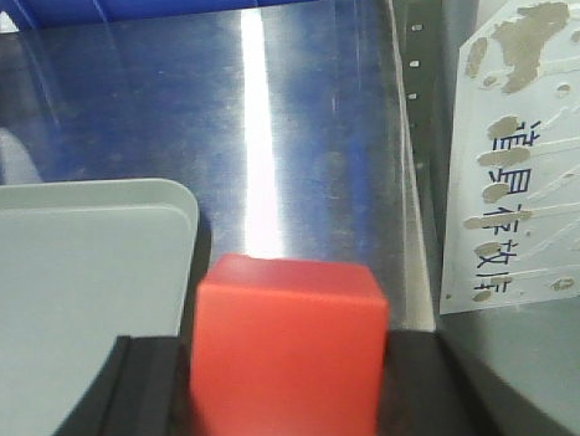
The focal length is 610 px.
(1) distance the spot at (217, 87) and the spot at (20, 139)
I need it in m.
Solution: ~0.150 metres
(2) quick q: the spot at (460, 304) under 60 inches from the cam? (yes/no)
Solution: Yes
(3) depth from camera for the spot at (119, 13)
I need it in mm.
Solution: It's about 549 millimetres away.
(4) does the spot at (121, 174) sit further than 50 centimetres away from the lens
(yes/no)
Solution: No
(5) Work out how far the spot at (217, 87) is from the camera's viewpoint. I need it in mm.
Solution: I'd say 458 millimetres.
